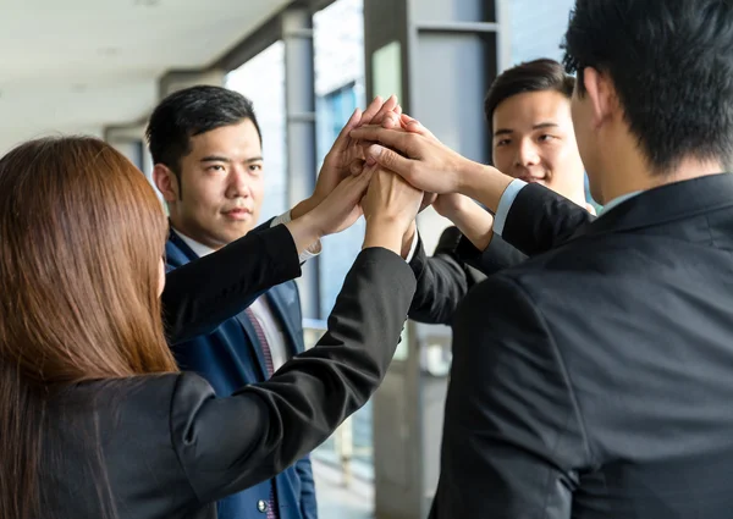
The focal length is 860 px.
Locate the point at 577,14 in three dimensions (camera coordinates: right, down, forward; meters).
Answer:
(0.27, -0.31, 1.10)

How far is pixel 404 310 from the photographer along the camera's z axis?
4.26ft

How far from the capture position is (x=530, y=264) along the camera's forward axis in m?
1.01

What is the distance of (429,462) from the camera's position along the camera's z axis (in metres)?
4.95

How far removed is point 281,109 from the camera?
8.33 metres

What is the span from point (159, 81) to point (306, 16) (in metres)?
5.10

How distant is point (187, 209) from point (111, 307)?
104cm

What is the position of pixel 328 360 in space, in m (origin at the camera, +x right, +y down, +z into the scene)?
(-0.05, 0.14, 1.20)

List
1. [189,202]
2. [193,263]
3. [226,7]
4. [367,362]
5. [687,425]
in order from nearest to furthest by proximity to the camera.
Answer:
[687,425] → [367,362] → [193,263] → [189,202] → [226,7]

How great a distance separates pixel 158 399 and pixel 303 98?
711 centimetres

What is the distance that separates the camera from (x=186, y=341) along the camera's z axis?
176cm

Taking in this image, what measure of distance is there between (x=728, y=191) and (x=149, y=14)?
8.53m

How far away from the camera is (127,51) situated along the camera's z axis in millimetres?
10617

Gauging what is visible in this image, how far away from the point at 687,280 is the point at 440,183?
647 mm

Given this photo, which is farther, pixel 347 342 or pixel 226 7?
pixel 226 7

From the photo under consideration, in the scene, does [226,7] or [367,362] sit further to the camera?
[226,7]

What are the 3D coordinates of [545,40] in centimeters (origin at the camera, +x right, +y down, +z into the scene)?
(91, -111, 435)

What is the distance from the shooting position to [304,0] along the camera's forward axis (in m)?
7.88

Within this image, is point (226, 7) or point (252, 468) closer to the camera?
point (252, 468)

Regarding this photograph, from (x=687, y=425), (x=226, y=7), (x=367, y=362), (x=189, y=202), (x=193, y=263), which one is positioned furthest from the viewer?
(x=226, y=7)

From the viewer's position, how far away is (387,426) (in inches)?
212

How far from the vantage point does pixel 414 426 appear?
197 inches

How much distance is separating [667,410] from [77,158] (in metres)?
0.82
